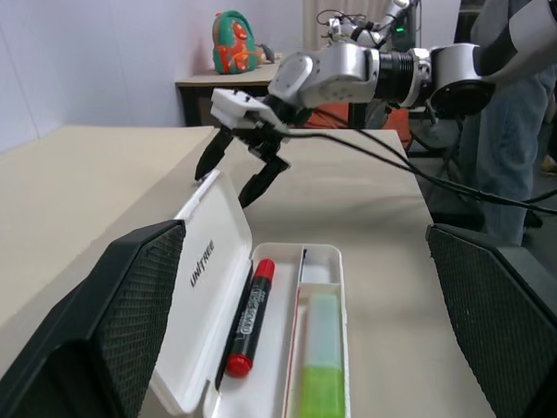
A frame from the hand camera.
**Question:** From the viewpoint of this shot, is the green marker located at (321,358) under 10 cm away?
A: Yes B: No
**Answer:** B

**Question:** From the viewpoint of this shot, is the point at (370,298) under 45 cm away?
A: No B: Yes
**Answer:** B

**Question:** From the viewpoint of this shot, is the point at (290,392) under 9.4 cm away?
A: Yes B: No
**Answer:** B

